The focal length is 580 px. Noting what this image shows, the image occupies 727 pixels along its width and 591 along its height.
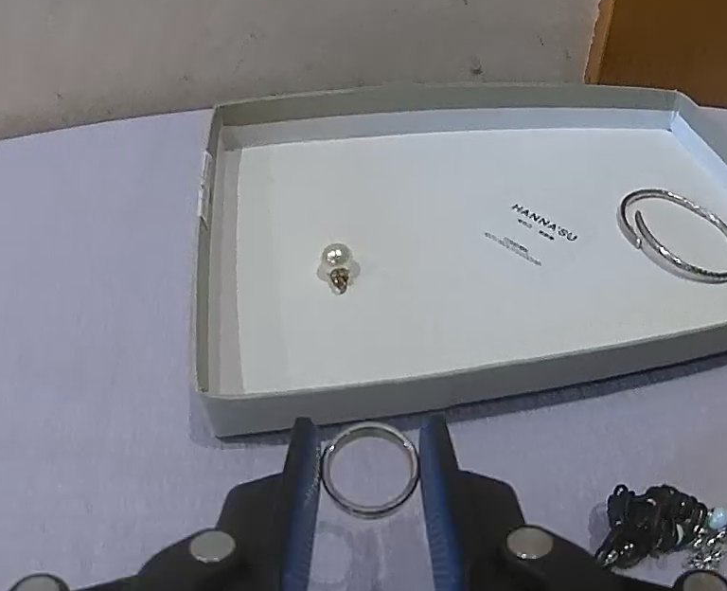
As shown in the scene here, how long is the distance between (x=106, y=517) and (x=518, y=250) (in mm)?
202

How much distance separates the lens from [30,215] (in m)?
0.280

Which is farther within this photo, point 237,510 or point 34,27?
point 34,27

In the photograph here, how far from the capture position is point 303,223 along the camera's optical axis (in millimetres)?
270

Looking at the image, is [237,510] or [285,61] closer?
[237,510]

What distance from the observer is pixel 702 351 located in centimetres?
20.4

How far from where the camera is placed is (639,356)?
0.637ft

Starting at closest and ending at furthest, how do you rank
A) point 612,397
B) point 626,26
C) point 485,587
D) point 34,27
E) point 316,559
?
point 485,587
point 316,559
point 612,397
point 34,27
point 626,26

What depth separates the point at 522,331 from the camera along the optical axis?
226 mm

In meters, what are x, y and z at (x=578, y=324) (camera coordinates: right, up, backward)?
(0.089, -0.012, -0.228)

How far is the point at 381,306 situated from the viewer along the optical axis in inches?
9.22

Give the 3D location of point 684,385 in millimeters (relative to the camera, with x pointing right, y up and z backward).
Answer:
(129, -36, -208)

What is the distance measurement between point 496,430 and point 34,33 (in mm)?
359

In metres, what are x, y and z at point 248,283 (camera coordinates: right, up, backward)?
(-0.048, 0.005, -0.242)

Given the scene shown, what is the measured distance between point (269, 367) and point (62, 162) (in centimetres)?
20.9

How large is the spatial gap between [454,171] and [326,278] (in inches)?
4.05

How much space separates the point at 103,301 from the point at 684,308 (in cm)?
25.9

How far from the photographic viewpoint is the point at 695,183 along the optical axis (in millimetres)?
305

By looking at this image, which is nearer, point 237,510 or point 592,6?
point 237,510

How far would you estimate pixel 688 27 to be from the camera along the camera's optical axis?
0.340m

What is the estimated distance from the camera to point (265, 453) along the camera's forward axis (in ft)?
0.622

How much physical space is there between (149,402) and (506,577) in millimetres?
161

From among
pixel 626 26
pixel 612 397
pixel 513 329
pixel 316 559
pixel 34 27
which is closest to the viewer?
pixel 316 559
